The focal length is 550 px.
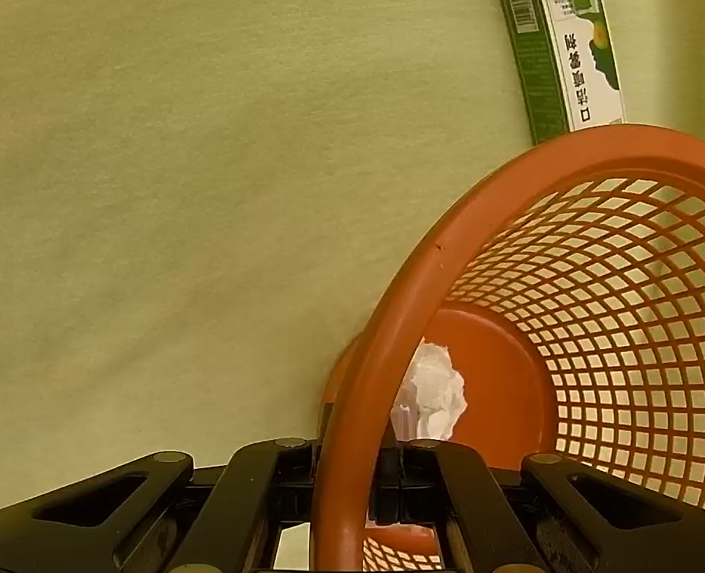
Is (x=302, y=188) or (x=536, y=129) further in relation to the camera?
(x=536, y=129)

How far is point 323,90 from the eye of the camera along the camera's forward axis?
9.11 inches

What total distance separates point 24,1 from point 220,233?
13.0 centimetres

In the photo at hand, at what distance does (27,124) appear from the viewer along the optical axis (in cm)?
18.0

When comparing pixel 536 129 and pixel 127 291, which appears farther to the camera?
pixel 536 129

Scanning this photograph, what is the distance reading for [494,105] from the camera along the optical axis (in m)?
0.278

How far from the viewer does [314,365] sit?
267 mm

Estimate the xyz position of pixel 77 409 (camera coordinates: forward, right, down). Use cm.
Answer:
(21.7, -12.1, 5.4)

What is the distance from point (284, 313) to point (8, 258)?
12.5 cm

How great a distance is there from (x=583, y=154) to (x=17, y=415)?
0.767ft

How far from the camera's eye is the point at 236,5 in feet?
0.669

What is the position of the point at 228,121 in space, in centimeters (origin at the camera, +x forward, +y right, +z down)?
(21.6, -5.1, -6.8)

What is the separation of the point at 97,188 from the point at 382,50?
14.0 centimetres

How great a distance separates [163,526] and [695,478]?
19.2 centimetres

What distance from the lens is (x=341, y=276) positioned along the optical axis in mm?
260

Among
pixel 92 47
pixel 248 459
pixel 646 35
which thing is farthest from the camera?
pixel 646 35

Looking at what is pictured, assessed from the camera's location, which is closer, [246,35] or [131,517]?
[131,517]

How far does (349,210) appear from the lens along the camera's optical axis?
0.253 metres

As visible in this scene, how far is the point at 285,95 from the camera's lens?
22.4 cm

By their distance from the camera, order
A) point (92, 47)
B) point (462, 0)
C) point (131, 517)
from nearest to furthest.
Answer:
1. point (131, 517)
2. point (92, 47)
3. point (462, 0)

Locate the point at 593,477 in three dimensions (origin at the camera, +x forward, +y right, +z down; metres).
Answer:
(0.075, 0.037, 0.029)

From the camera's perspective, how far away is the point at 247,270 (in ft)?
0.780

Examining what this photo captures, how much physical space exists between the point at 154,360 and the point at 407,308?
0.550 feet
